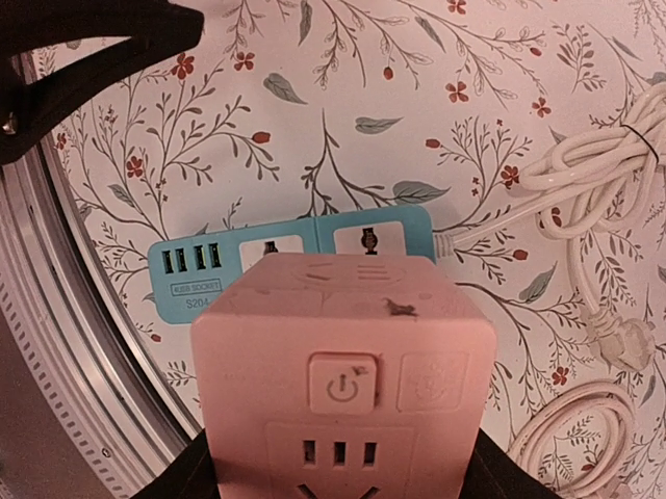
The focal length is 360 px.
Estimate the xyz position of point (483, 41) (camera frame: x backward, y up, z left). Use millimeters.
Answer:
(-180, 127, -92)

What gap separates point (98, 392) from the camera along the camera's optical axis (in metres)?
0.240

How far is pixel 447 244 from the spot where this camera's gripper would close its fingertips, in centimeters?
13.1

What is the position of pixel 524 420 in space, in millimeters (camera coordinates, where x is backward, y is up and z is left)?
(-198, -117, -129)

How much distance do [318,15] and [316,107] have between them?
0.065 metres

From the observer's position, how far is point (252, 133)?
20.4 cm

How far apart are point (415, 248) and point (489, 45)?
13.8 centimetres

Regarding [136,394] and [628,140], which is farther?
[136,394]

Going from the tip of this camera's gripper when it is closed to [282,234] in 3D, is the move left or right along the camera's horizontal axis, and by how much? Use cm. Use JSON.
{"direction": "left", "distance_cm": 2.7}

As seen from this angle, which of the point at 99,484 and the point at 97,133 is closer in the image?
the point at 97,133

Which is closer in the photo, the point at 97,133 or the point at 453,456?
the point at 453,456

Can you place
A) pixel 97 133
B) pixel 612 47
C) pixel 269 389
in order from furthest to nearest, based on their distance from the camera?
pixel 97 133
pixel 612 47
pixel 269 389

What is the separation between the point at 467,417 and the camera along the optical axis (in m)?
0.063

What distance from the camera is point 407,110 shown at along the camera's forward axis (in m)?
0.191

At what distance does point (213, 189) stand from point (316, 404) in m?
0.177

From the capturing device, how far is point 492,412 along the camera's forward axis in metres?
0.200

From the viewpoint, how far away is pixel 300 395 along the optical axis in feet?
0.207

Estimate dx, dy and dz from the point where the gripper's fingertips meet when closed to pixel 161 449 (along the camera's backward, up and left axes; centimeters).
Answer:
(-14.3, -11.4, 14.3)

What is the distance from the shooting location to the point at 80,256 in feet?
0.757

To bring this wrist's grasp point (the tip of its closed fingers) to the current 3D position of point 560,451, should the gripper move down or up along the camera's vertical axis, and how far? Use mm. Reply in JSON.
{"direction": "down", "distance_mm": 99}

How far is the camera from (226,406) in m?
0.064

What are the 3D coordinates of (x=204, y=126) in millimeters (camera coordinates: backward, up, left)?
(-207, 77, 83)

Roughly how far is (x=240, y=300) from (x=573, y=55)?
0.803ft

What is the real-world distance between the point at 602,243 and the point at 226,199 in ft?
0.784

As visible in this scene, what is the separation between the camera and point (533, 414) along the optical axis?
19.7 cm

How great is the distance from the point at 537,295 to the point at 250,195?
184 mm

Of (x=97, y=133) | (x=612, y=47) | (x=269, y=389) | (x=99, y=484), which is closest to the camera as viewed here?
(x=269, y=389)
